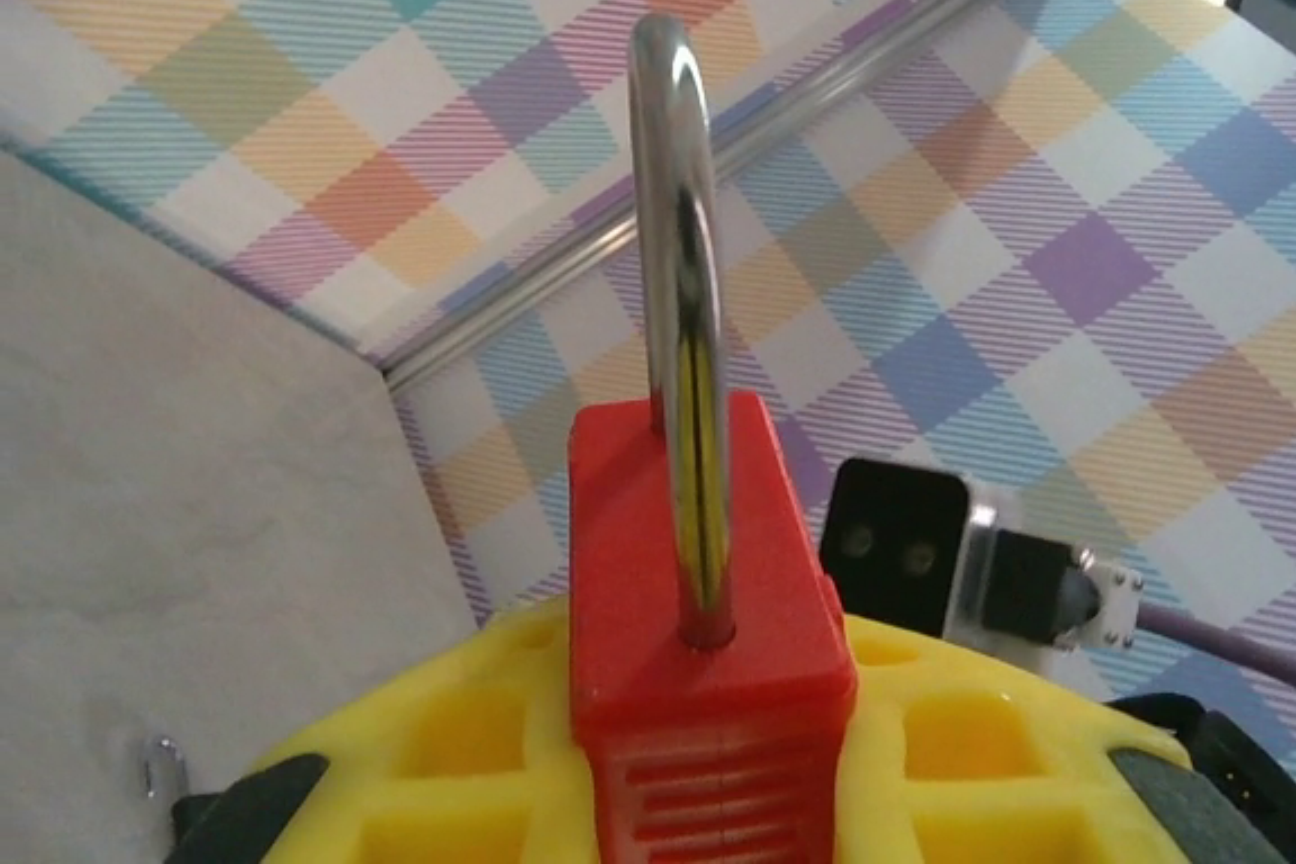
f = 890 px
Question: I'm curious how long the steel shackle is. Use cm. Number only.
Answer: 4.7

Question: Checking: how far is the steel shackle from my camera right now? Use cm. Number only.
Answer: 6.1

